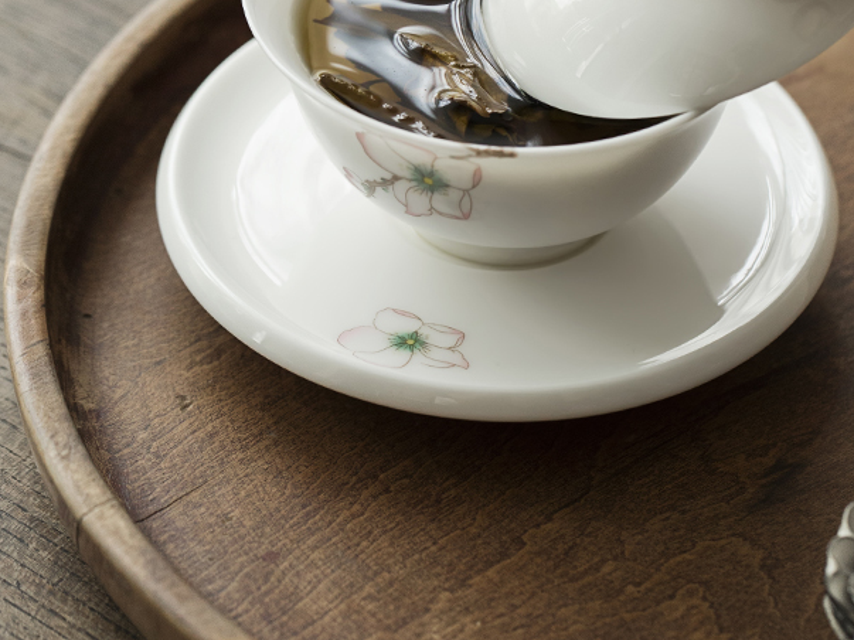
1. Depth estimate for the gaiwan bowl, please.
314 mm
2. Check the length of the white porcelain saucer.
115 mm
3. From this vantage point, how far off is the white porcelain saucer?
336 mm
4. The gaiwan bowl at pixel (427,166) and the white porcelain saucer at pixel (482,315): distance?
36 mm
